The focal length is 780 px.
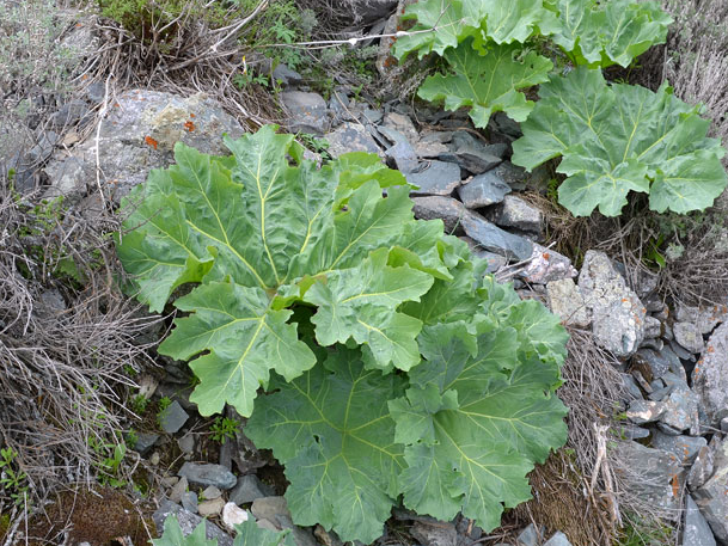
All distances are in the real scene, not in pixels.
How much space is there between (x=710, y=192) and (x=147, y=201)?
2.77 metres

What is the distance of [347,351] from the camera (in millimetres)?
2976

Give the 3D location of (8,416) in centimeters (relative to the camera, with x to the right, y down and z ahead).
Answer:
(-115, 47, 255)

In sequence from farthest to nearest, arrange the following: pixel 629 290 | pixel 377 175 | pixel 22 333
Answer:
1. pixel 629 290
2. pixel 377 175
3. pixel 22 333

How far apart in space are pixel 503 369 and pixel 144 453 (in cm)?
140

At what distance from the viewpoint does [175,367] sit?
9.90 ft

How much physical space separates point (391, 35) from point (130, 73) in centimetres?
134

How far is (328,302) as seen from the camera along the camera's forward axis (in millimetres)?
2806

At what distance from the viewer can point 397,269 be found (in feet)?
9.06

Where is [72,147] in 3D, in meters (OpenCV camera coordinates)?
(-1.23, -0.53, 3.32)

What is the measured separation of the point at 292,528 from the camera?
2795 millimetres

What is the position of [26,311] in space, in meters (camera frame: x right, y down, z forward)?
(-1.14, 0.13, 2.67)

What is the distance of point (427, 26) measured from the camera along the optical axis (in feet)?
14.3

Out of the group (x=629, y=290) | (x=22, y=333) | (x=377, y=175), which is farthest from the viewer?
(x=629, y=290)

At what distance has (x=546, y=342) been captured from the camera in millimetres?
3182

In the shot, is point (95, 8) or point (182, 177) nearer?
point (182, 177)

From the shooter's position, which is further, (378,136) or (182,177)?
(378,136)

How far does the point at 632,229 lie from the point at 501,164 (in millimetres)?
789

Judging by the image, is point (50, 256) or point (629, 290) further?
point (629, 290)

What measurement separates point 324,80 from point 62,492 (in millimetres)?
2618

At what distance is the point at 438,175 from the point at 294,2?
132 cm

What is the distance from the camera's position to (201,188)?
118 inches

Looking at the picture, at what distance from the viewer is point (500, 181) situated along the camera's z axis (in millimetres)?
4160
